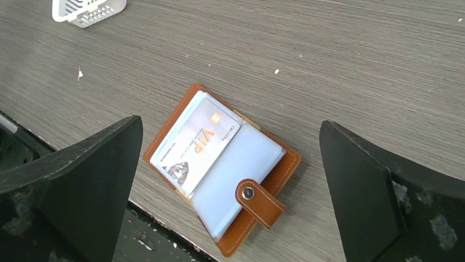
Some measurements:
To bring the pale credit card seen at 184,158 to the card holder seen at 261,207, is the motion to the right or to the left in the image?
right
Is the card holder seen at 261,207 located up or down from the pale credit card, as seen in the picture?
down
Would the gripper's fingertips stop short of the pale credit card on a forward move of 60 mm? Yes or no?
yes
